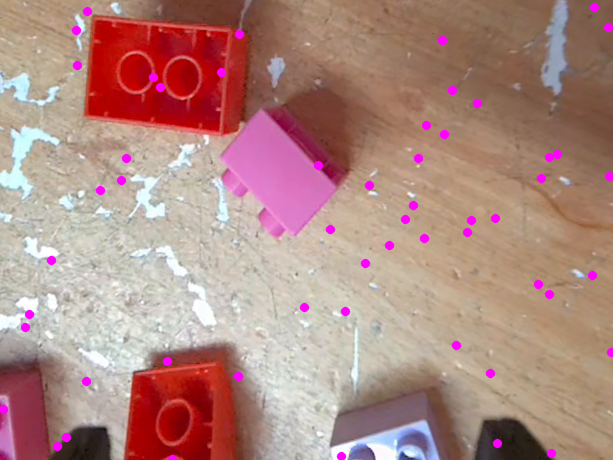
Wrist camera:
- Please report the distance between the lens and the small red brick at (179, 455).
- 8.7 in
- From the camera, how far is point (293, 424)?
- 9.2 in
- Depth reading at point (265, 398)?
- 9.2 in
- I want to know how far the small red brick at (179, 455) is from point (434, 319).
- 3.7 in
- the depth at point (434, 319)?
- 8.6 in
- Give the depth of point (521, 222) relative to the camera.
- 8.2 in
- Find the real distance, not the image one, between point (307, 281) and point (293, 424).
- 1.8 in
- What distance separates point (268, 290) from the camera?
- 8.9 in
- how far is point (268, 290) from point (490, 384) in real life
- 3.1 in
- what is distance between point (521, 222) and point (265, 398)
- 4.1 in
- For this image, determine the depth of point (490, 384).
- 8.6 in
